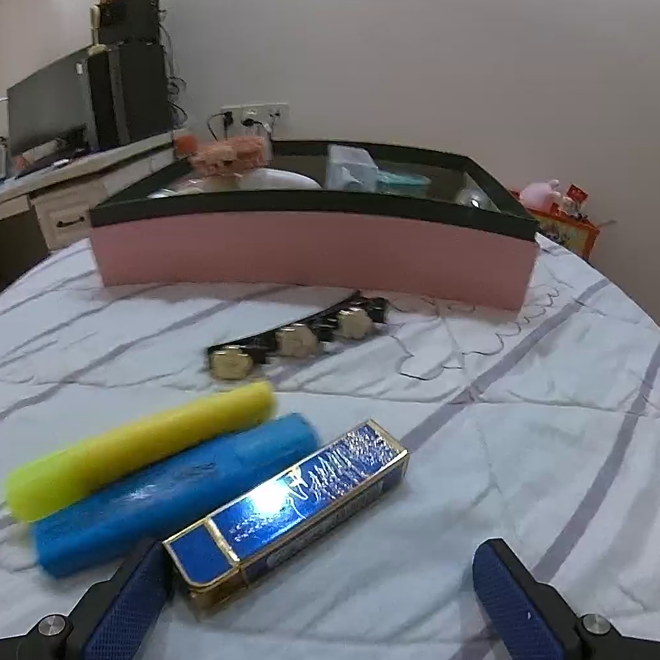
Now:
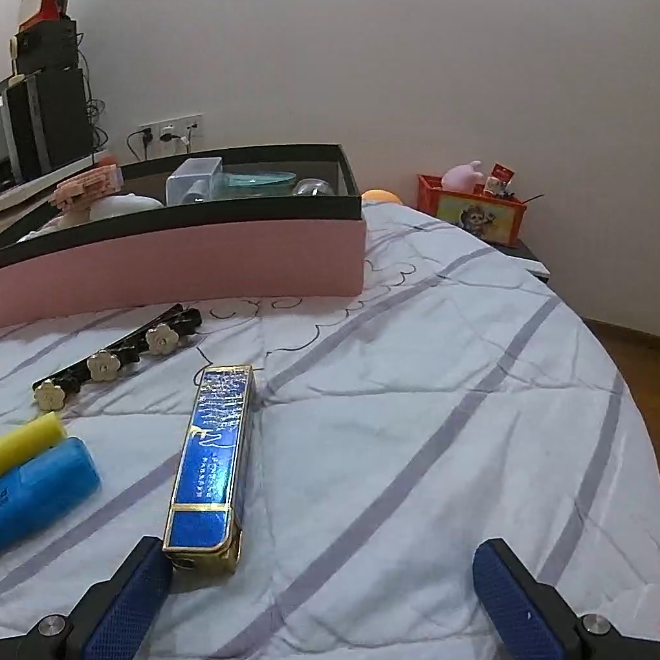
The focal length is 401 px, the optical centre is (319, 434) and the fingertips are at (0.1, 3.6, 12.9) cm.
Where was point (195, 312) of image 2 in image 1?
[383, 302]
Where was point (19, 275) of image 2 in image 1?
[154, 231]
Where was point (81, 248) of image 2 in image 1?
[231, 215]
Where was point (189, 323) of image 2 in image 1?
[380, 311]
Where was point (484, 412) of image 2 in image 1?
[639, 432]
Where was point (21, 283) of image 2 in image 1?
[157, 240]
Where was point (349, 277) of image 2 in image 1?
[514, 292]
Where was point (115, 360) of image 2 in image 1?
[312, 336]
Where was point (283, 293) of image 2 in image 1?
[451, 297]
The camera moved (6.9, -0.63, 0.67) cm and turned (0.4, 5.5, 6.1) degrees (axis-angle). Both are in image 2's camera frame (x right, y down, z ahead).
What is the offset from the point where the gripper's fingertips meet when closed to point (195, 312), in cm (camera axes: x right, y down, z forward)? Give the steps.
Same point in image 1: (383, 302)
Lens distortion: too large to triangulate
Depth ≈ 18.8 cm
Right of the camera ≈ -6.2 cm
Down from the camera ≈ -6.1 cm
Offset = (right, down, depth) − fingertips = (-6.2, -6.1, 18.8) − (0.1, 3.6, 12.9) = (-6.3, -9.7, 5.9) cm
Between the fingers? no
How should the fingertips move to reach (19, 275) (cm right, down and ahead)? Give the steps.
Same point in image 1: (154, 231)
Lens distortion: too large to triangulate
Depth ≈ 18.9 cm
Right of the camera ≈ -19.4 cm
Down from the camera ≈ -10.3 cm
Offset = (right, down, depth) − fingertips = (-19.4, -10.3, 18.9) − (0.1, 3.6, 12.9) = (-19.5, -13.9, 6.0) cm
Between the fingers? no
